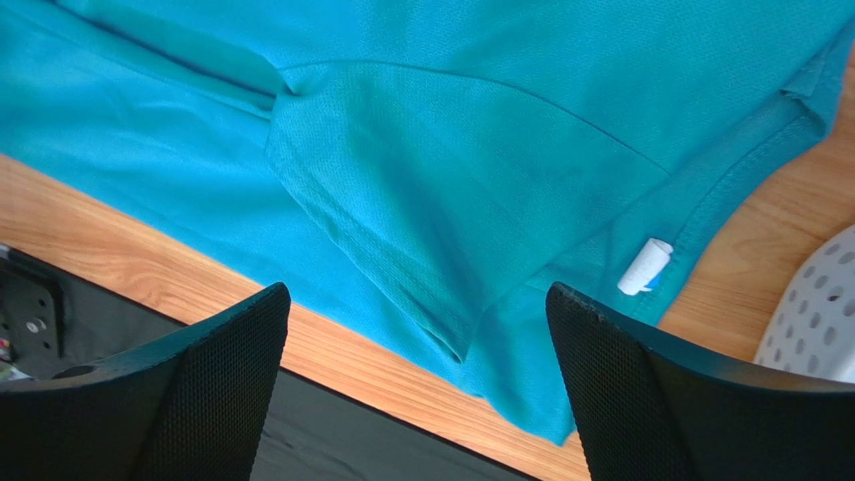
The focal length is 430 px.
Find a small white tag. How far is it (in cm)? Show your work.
Location: (644, 267)
Edge pixels: (628, 295), (665, 241)
Span in pixels = √((665 − 628)² + (295 − 241)²) = 65 px
Physical span ≈ 3.0 cm
Depth = focal length × physical span / span in pixels = 430 × 3.0 / 65 = 19.8 cm
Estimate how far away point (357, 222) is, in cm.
20.5
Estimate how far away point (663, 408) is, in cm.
7.8
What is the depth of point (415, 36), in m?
0.183
